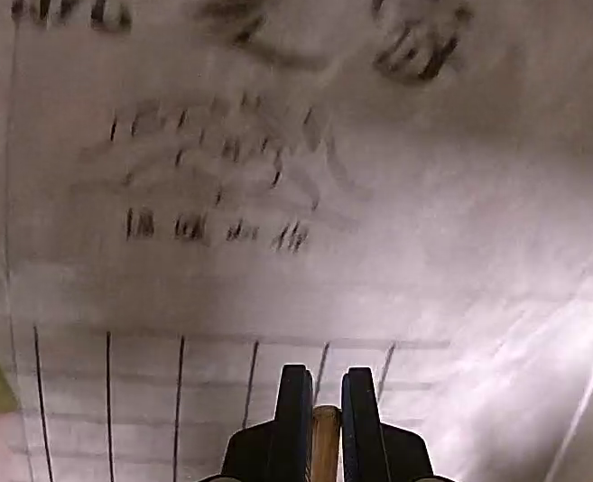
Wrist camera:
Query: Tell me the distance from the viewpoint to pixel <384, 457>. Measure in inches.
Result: Roughly 3.7 inches.
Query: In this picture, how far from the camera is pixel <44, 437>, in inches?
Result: Estimated at 11.8 inches.
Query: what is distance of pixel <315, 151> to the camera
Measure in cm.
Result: 27.4 centimeters or so.
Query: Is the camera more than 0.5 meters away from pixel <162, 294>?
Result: Nope.
